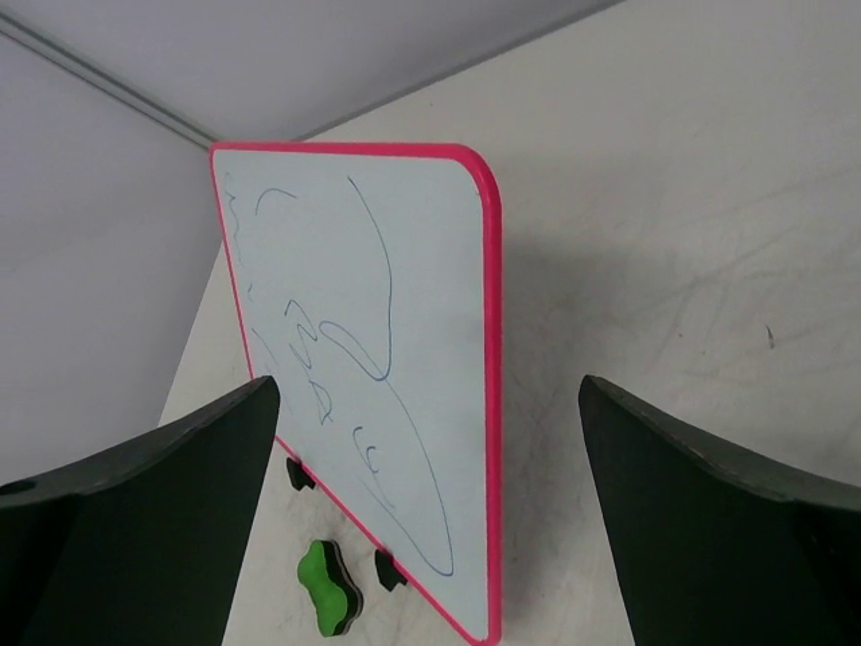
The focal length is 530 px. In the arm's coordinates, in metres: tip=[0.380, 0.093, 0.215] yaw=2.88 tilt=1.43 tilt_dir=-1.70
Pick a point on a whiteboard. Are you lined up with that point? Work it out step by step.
Whiteboard: pixel (363, 248)
Going straight down, the gripper lands at: (680, 496)
Gap right in the picture ~ -0.086 m
Gap up in the picture ~ 0.118 m
Picture right, in the arm's axes = (cos(yaw), sin(yaw)) = (cos(2.88), sin(2.88)) = (-0.966, 0.259)
Picture up, in the arm's axes = (-sin(yaw), cos(yaw)) = (-0.259, -0.966)
Move = gap right * picture right + gap up * picture up = -0.086 * (-0.966, 0.259) + 0.118 * (-0.259, -0.966) = (0.053, -0.136) m
New position = tip + move = (0.380, 0.093) + (0.053, -0.136) = (0.433, -0.043) m
Distance to move = sqrt(0.053**2 + (-0.136)**2) = 0.146 m
Lined up (within 0.02 m)? 0.146 >= 0.02, so no
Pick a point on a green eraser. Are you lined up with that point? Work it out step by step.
Green eraser: pixel (337, 598)
Going straight down, the gripper lands at: (680, 496)
Gap right in the picture ~ -0.266 m
Gap up in the picture ~ -0.045 m
Picture right, in the arm's axes = (cos(yaw), sin(yaw)) = (cos(2.88), sin(2.88)) = (-0.966, 0.259)
Picture up, in the arm's axes = (-sin(yaw), cos(yaw)) = (-0.259, -0.966)
Move = gap right * picture right + gap up * picture up = -0.266 * (-0.966, 0.259) + (-0.045) * (-0.259, -0.966) = (0.269, -0.025) m
New position = tip + move = (0.380, 0.093) + (0.269, -0.025) = (0.649, 0.068) m
Distance to move = sqrt(0.269**2 + (-0.025)**2) = 0.270 m
Lined up (within 0.02 m)? 0.270 >= 0.02, so no
